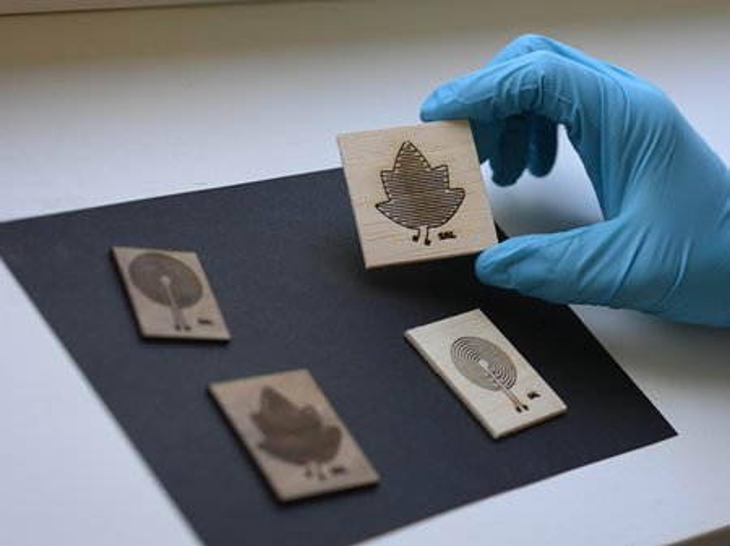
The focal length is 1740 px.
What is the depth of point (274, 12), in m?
0.902
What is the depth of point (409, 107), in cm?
86.7
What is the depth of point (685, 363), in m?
0.778
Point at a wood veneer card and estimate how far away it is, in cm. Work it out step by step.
Pixel: (294, 435)
Edges: (224, 381), (357, 486)
Apparent size = sqrt((357 - 224)^2 + (486 - 381)^2) = 169 px
Physical size: about 6.5 cm
Depth = focal length * physical size / apparent size = 1740 * 6.5 / 169 = 66.9 cm
